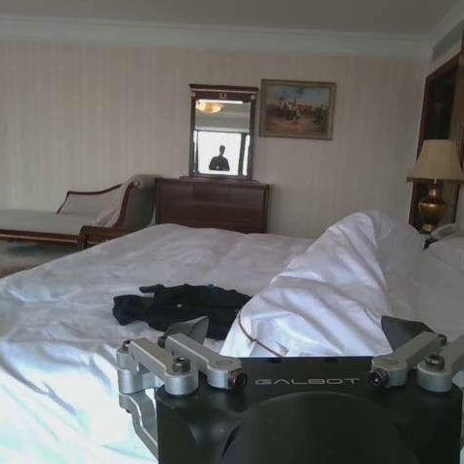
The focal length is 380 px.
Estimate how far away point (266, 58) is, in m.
4.05
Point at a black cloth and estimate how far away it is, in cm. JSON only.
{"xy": [187, 302], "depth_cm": 104.3}
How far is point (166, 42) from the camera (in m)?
4.07
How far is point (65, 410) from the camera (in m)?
0.68
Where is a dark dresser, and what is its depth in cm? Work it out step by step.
Location: (192, 202)
Edge pixels: (155, 201), (268, 208)
Size in the image = sqrt((268 - 155)^2 + (208 - 201)^2) = 113 px
Physical size ≈ 115.1 cm
Distance = focal length * physical size / size in the image = 380 * 115.1 / 113 = 387.1 cm
